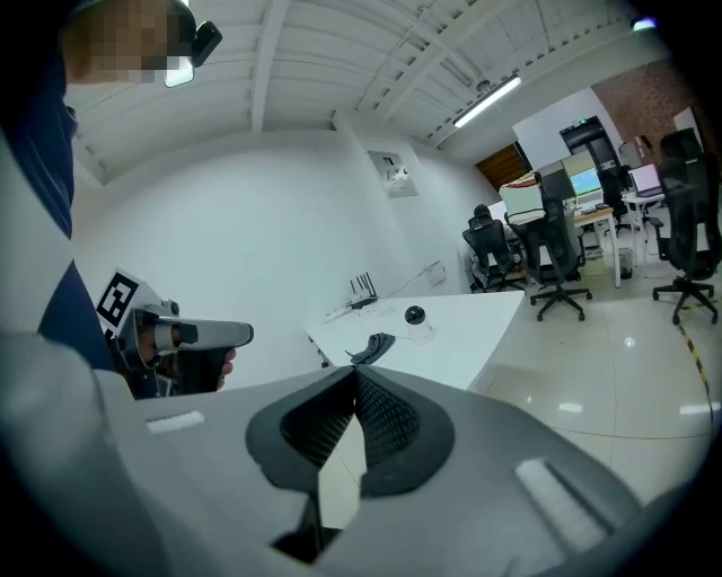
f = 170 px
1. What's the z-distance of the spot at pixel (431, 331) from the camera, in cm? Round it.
Maybe 48 cm.
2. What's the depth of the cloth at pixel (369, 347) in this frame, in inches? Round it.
Somewhere near 21 in.
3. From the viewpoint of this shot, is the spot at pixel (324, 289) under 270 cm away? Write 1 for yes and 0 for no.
1
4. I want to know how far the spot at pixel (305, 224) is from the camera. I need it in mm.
Maybe 1370 mm.
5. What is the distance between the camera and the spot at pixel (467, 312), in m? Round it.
Its depth is about 0.53 m.
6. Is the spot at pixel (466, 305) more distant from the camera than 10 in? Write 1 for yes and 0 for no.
1
